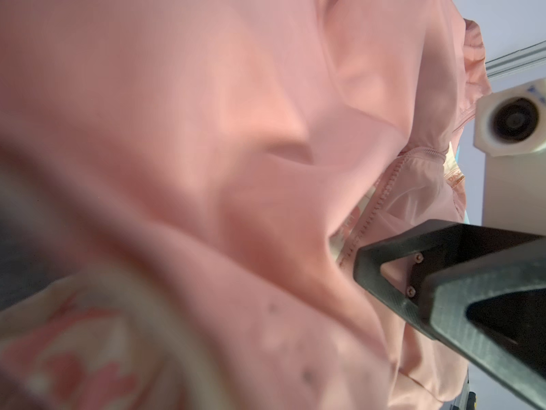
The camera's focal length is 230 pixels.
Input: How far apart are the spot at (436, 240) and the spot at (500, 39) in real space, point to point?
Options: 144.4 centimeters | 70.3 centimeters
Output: 70.3 centimeters
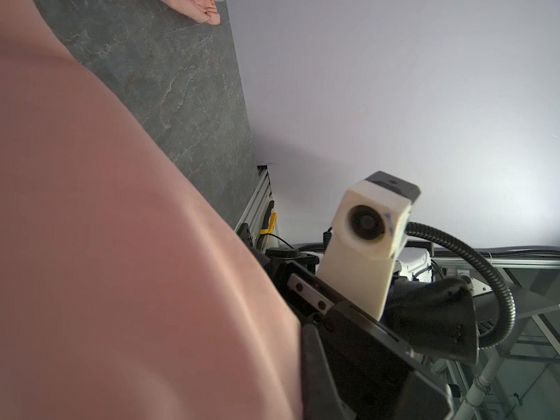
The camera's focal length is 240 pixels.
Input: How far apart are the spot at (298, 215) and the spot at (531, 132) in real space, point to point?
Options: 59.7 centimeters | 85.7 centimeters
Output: 59.7 centimeters
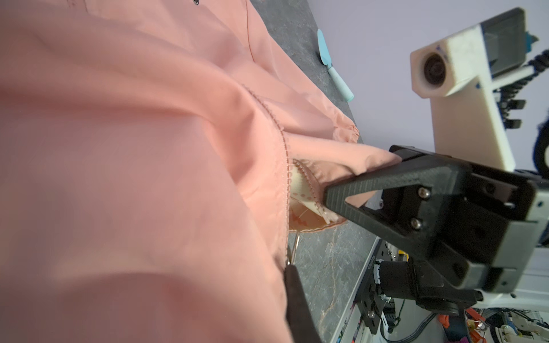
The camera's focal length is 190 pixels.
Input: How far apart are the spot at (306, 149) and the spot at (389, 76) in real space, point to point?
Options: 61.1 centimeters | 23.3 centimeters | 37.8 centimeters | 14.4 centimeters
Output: 61.1 centimeters
